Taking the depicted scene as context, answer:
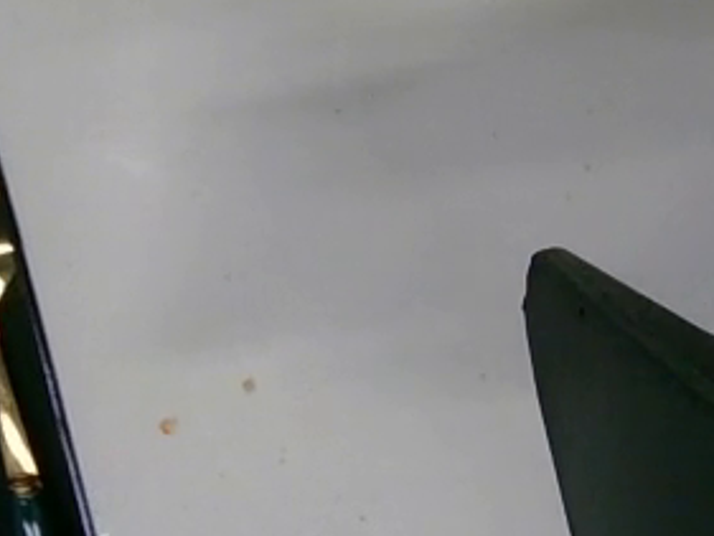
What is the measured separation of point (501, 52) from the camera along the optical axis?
222 mm

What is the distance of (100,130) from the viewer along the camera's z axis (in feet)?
0.734

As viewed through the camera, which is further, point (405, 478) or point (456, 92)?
point (405, 478)

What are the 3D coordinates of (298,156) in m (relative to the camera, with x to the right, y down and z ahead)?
(-0.014, -0.026, 0.230)

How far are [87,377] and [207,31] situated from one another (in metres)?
0.091

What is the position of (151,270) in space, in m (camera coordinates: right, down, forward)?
(-0.050, 0.001, 0.239)

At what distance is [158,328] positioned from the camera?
0.801ft

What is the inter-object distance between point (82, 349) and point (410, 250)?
0.274ft

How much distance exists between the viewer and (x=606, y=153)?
0.230 m

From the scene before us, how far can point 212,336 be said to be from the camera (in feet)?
0.807

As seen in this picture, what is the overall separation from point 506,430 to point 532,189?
61 millimetres

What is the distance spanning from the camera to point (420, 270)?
241 millimetres

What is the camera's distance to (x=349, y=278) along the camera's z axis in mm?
241

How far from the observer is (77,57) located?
21.6cm

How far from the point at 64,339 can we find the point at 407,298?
8.4 cm

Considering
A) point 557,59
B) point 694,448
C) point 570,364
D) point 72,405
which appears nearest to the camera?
point 694,448

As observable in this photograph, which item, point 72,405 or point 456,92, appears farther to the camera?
point 72,405

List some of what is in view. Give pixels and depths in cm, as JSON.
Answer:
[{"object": "white square plate", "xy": [456, 97], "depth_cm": 22.6}]
